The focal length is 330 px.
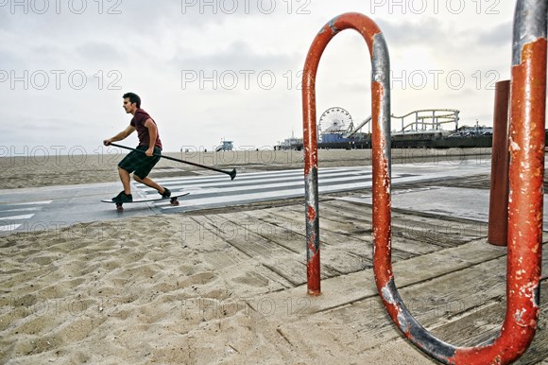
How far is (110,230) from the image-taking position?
334cm

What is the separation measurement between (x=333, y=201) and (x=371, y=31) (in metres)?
3.59

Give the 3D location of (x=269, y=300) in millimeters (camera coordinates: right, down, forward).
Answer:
(-23, 622, 1731)

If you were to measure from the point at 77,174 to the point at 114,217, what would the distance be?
9846 mm

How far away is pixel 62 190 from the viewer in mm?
7192

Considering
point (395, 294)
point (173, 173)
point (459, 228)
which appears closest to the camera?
point (395, 294)

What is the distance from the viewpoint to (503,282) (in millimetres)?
1839

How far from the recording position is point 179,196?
5044 millimetres

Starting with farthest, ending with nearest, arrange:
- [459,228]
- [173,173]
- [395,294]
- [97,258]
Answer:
[173,173] → [459,228] → [97,258] → [395,294]

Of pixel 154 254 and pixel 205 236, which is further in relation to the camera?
pixel 205 236

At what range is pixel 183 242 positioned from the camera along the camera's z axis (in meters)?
2.86

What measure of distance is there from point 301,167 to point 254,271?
10.3 metres

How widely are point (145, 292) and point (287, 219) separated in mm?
1970

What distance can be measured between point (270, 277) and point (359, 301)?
0.59 metres

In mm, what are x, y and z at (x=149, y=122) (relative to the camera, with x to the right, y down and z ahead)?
(-1742, -842, 4578)

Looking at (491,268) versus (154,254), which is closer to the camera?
(491,268)

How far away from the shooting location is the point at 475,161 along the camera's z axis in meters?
14.2

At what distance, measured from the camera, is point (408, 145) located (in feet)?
140

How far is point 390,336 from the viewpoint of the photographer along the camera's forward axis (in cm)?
137

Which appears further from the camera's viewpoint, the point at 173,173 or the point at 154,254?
the point at 173,173

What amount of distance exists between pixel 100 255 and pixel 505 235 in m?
3.03

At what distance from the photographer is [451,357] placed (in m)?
1.00

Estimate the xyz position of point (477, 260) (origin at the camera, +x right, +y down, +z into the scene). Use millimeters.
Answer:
(1355, 518, 2178)
